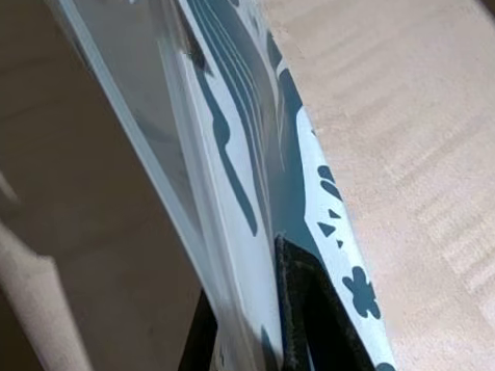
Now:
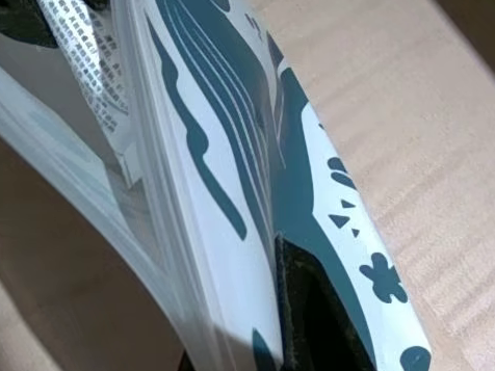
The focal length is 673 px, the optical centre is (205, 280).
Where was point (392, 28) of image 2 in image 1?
out of view
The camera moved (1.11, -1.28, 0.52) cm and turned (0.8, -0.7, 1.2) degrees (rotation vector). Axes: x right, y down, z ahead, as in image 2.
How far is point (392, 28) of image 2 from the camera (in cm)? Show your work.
Same point in image 1: out of view, so can't triangulate
Depth by eye ≈ 25.8 cm
